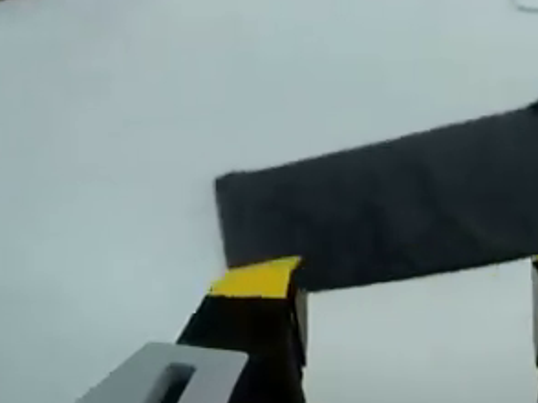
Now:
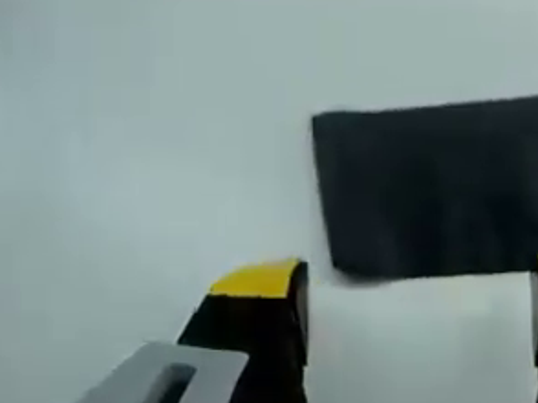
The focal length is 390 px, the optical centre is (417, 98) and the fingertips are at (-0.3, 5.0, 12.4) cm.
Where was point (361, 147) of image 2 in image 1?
[256, 201]
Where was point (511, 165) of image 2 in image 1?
[383, 199]
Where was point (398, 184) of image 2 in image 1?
[285, 227]
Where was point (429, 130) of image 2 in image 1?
[312, 180]
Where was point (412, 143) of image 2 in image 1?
[297, 192]
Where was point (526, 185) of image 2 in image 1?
[401, 215]
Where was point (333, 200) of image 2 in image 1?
[234, 250]
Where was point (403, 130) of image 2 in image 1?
[290, 183]
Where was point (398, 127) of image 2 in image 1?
[287, 179]
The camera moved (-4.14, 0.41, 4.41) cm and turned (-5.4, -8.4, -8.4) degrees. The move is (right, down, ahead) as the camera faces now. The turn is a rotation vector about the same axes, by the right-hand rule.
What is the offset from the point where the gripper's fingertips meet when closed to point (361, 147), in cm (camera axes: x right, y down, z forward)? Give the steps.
Match in image 1: (256, 201)
Lens distortion: too large to triangulate
Depth ≈ 18.7 cm
Right of the camera = (x − centre x) × depth ÷ focal length = (361 − 417) × 18.7 ÷ 390 = -2.7 cm
Down from the camera = (y − centre y) × depth ÷ focal length = (147 − 98) × 18.7 ÷ 390 = 2.3 cm
Offset = (right, down, depth) − fingertips = (-2.7, 2.3, 18.7) − (-0.3, 5.0, 12.4) = (-2.4, -2.7, 6.3) cm
Between the fingers? no
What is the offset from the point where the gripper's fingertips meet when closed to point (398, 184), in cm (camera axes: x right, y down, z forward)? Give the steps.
Match in image 1: (285, 227)
Lens distortion: too large to triangulate
Depth ≈ 17.3 cm
Right of the camera = (x − centre x) × depth ÷ focal length = (398 − 417) × 17.3 ÷ 390 = -0.8 cm
Down from the camera = (y − centre y) × depth ÷ focal length = (184 − 98) × 17.3 ÷ 390 = 3.8 cm
Offset = (right, down, depth) − fingertips = (-0.8, 3.8, 17.3) − (-0.3, 5.0, 12.4) = (-0.5, -1.2, 4.9) cm
Between the fingers? no
